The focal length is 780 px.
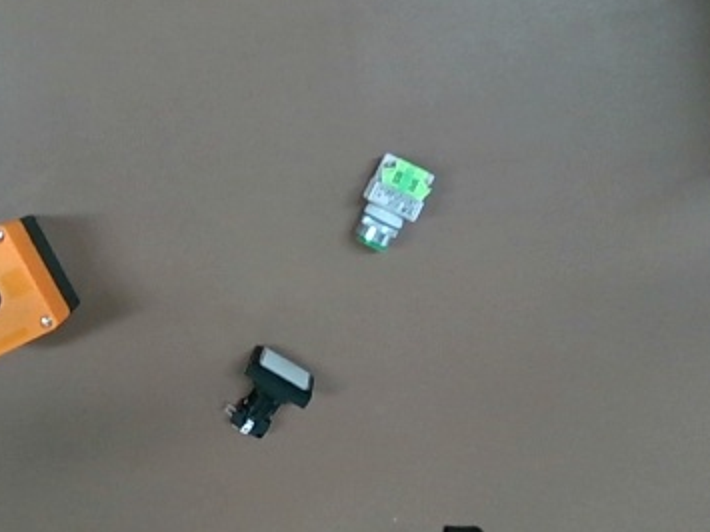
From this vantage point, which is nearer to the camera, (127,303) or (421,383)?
(127,303)

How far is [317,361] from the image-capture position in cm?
58.2

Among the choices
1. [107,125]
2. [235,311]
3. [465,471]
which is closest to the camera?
[107,125]

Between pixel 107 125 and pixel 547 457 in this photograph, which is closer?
pixel 107 125

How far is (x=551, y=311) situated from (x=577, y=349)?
0.036 m

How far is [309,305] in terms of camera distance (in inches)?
22.56

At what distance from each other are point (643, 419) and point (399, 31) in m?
0.345

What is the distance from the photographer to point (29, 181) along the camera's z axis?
534mm

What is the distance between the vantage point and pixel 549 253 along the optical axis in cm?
58.5

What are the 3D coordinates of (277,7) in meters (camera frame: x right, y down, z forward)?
(-0.054, -0.179, 0.531)

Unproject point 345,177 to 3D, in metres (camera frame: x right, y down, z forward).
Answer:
(-0.008, -0.064, 0.558)

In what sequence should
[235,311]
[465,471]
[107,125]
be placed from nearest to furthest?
[107,125], [235,311], [465,471]

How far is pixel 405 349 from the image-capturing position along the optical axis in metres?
0.587

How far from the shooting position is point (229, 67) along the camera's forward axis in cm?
53.4

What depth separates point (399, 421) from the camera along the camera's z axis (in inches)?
23.53

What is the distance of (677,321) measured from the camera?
1.987 ft

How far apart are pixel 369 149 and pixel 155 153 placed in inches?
6.00

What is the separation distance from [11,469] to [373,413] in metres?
0.282

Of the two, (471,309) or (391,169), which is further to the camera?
(471,309)

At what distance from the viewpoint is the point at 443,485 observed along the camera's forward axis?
0.612m

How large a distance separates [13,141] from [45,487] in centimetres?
26.6

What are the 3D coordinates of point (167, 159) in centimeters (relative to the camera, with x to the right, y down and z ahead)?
(-13.4, -7.6, 54.1)

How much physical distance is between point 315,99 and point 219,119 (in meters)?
0.069
